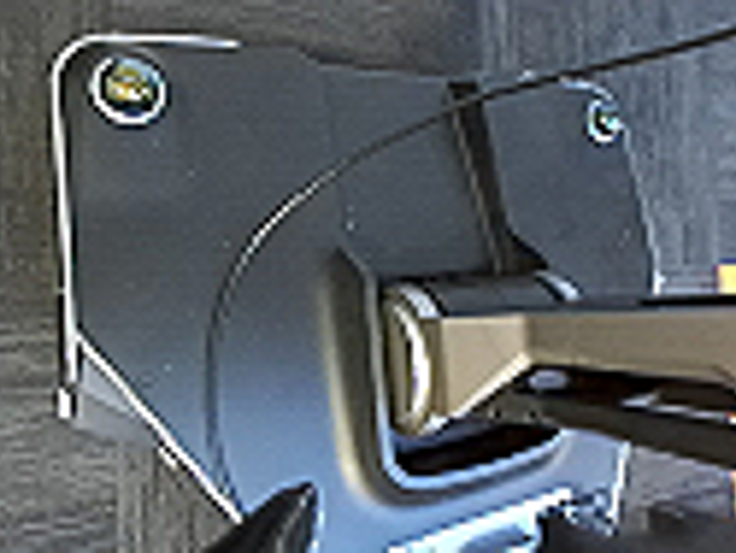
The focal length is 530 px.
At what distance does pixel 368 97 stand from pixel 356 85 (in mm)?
18

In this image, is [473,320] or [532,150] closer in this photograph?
[473,320]

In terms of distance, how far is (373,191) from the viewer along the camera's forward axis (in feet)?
1.799

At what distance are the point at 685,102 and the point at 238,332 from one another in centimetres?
119.4

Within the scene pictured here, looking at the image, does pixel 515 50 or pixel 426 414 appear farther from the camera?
pixel 515 50

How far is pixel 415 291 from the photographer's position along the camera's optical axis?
433mm

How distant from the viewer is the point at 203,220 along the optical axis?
17.28 inches

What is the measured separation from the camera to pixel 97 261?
1.312 ft

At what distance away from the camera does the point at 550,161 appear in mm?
623

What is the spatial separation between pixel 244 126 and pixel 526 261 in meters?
0.323

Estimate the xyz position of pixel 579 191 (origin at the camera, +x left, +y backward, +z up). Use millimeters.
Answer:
(-256, -632, 103)

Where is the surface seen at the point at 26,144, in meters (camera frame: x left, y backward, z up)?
(0.403, -0.635, 0.156)

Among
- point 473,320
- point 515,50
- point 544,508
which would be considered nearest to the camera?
point 473,320

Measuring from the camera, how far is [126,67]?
0.426 meters

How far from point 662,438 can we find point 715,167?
120.2 cm

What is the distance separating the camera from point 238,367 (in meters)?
0.425

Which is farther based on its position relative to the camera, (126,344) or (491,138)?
(491,138)

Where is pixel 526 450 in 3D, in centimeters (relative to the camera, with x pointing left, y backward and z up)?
(-15.3, -49.9, -16.8)

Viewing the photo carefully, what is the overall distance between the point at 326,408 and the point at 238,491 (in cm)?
9.4

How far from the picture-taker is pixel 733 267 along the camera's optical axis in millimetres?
1213

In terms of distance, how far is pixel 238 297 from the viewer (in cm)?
43.7

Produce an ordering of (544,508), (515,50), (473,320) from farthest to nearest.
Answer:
(515,50)
(544,508)
(473,320)

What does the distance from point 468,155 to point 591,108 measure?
0.610 feet
